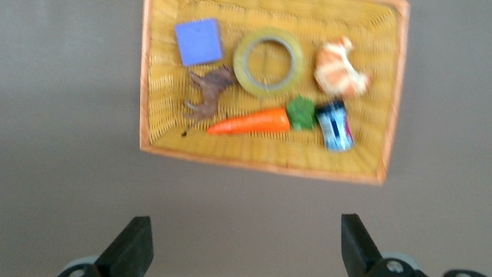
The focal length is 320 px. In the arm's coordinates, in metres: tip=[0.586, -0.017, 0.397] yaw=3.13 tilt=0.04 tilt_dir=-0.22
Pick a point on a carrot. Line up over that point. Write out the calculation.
Carrot: pixel (273, 119)
Where the gripper would land: (268, 114)
Error right in the image ≈ 0.007 m
Error up in the image ≈ -0.009 m
Image right, in the arm's axes = (cos(yaw), sin(yaw)) = (cos(3.13), sin(3.13)) = (-1.000, 0.012)
Image up, in the arm's axes = (-sin(yaw), cos(yaw)) = (-0.012, -1.000)
Move = error right × image right + error up × image up = 0.007 × (-1.000, 0.012) + (-0.009) × (-0.012, -1.000) = (-0.007, 0.009) m
New position = tip + move = (0.586, -0.017) + (-0.007, 0.009) = (0.579, -0.008) m
Length of the move = √((-0.007)² + 0.009²) = 0.011 m
Lined up before moving (within 0.02 m)? 0.011 < 0.02, so yes
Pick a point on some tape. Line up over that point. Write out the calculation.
Tape: pixel (262, 90)
Where the gripper would land: (268, 114)
Error right in the image ≈ -0.010 m
Error up in the image ≈ 0.039 m
Image right, in the arm's axes = (cos(yaw), sin(yaw)) = (cos(3.13), sin(3.13)) = (-1.000, 0.012)
Image up, in the arm's axes = (-sin(yaw), cos(yaw)) = (-0.012, -1.000)
Move = error right × image right + error up × image up = -0.010 × (-1.000, 0.012) + 0.039 × (-0.012, -1.000) = (0.010, -0.039) m
New position = tip + move = (0.586, -0.017) + (0.010, -0.039) = (0.596, -0.056) m
Length of the move = √(0.010² + (-0.039)²) = 0.040 m
Lined up before moving (within 0.02 m)? 0.040 ≥ 0.02, so no
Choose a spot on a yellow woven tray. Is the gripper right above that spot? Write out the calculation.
Yellow woven tray: pixel (319, 13)
Where the gripper would land: (268, 114)
Error right in the image ≈ 0.083 m
Error up in the image ≈ 0.161 m
Image right, in the arm's axes = (cos(yaw), sin(yaw)) = (cos(3.13), sin(3.13)) = (-1.000, 0.012)
Image up, in the arm's axes = (-sin(yaw), cos(yaw)) = (-0.012, -1.000)
Move = error right × image right + error up × image up = 0.083 × (-1.000, 0.012) + 0.161 × (-0.012, -1.000) = (-0.085, -0.160) m
New position = tip + move = (0.586, -0.017) + (-0.085, -0.160) = (0.501, -0.177) m
Length of the move = √((-0.085)² + (-0.160)²) = 0.181 m
Lined up (within 0.02 m)? 0.181 ≥ 0.02, so no
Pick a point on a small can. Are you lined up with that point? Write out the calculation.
Small can: pixel (336, 132)
Where the gripper would land: (268, 114)
Error right in the image ≈ 0.108 m
Error up in the image ≈ -0.028 m
Image right, in the arm's axes = (cos(yaw), sin(yaw)) = (cos(3.13), sin(3.13)) = (-1.000, 0.012)
Image up, in the arm's axes = (-sin(yaw), cos(yaw)) = (-0.012, -1.000)
Move = error right × image right + error up × image up = 0.108 × (-1.000, 0.012) + (-0.028) × (-0.012, -1.000) = (-0.108, 0.029) m
New position = tip + move = (0.586, -0.017) + (-0.108, 0.029) = (0.478, 0.012) m
Length of the move = √((-0.108)² + 0.029²) = 0.112 m
Lined up (within 0.02 m)? 0.112 ≥ 0.02, so no
